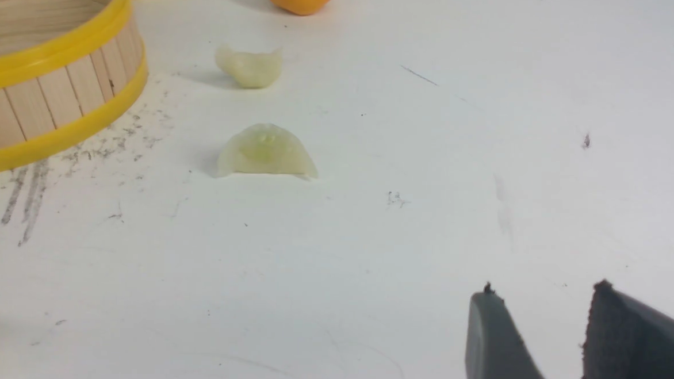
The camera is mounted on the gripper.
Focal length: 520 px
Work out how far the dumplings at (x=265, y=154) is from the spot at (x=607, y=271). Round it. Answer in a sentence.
The distance from the dumplings at (x=265, y=154) to the spot at (x=607, y=271) is 21 centimetres.
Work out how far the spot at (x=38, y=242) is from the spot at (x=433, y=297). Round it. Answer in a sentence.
The distance from the spot at (x=38, y=242) to the spot at (x=433, y=297) is 21 centimetres.
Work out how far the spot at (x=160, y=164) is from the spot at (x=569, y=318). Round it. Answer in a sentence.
The distance from the spot at (x=160, y=164) to the spot at (x=569, y=318) is 25 centimetres.
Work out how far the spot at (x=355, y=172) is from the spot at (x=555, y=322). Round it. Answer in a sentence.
The distance from the spot at (x=355, y=172) to the spot at (x=555, y=322) is 15 centimetres.
